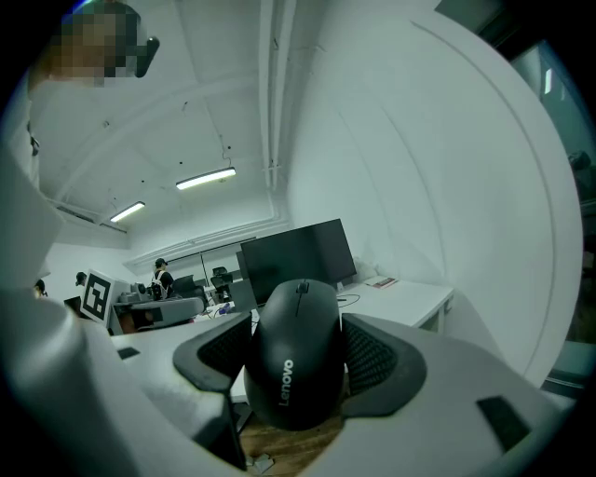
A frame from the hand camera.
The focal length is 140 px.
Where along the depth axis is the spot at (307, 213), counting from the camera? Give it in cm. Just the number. 223.3
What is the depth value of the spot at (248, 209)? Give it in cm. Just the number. 315.4
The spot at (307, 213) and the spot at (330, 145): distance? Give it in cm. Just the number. 119.1
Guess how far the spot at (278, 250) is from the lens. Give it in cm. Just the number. 74.3
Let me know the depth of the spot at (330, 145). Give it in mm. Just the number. 1135
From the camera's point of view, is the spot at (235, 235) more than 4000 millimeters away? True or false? false
